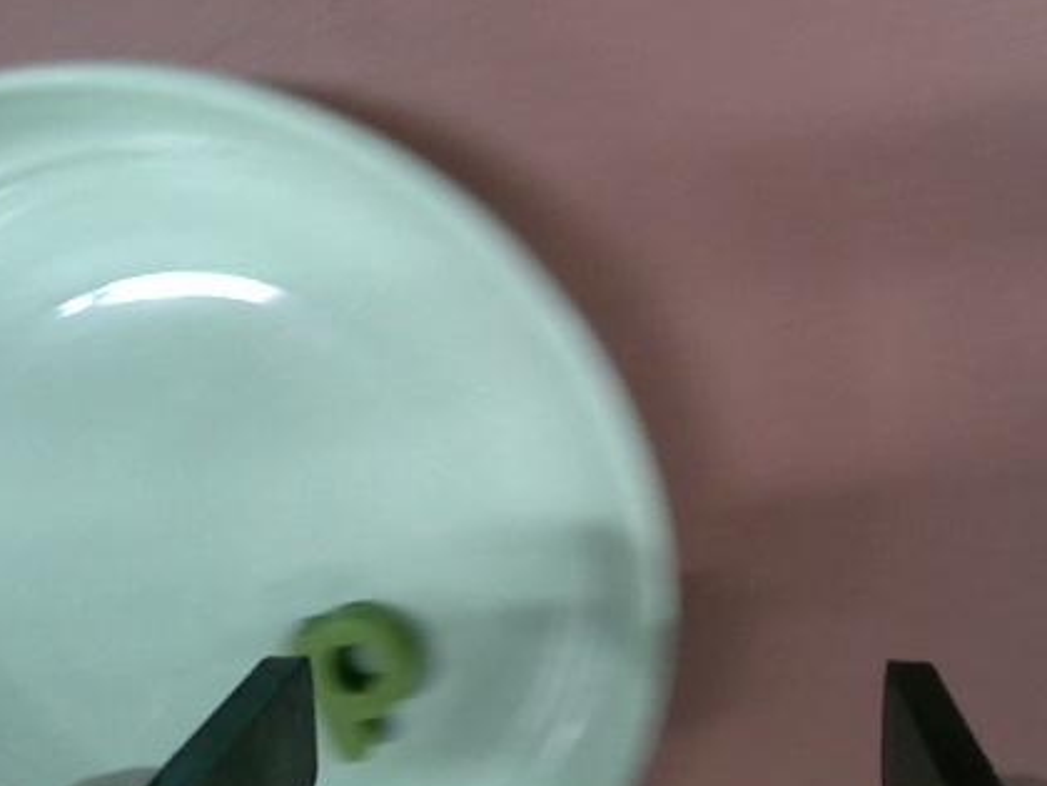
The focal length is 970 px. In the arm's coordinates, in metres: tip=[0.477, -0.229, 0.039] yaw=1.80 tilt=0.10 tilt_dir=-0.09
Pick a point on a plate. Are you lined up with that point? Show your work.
Plate: at (210, 378)
Going straight down, the gripper lands at: (610, 640)
Gap right in the picture ~ -0.082 m
Gap up in the picture ~ 0.051 m
Picture right, in the arm's axes = (cos(yaw), sin(yaw)) = (cos(1.80), sin(1.80)) = (-0.227, 0.974)
Picture up, in the arm's axes = (-sin(yaw), cos(yaw)) = (-0.974, -0.227)
Move = gap right * picture right + gap up * picture up = -0.082 * (-0.227, 0.974) + 0.051 * (-0.974, -0.227) = (-0.031, -0.091) m
Target = tip + move = (0.477, -0.229) + (-0.031, -0.091) = (0.446, -0.320) m
Length of the move = sqrt((-0.031)**2 + (-0.091)**2) = 0.096 m
Lined up (within 0.02 m)? 0.096 >= 0.02, so no
